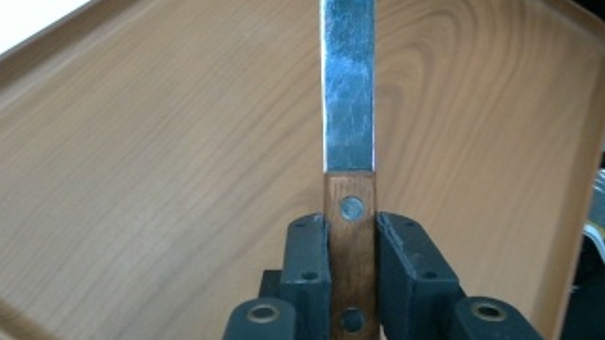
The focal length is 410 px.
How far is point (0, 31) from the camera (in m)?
0.200
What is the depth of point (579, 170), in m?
0.247
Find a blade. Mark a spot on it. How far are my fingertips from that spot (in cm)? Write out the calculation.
Where the fingertips would meet: pixel (352, 246), depth ≈ 11.4 cm
Blade: pixel (341, 153), depth ≈ 10.3 cm
Ahead = object depth - fingertip depth = 10.3 - 11.4 = -1.1 cm
Right of the fingertips ≈ -0.4 cm
Down from the fingertips ≈ -2.4 cm
Total distance = √(ahead² + right² + down²) = √((-1.1)² + (-0.4)² + (-2.4)²) = 2.7 cm
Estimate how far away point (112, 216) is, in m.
0.170
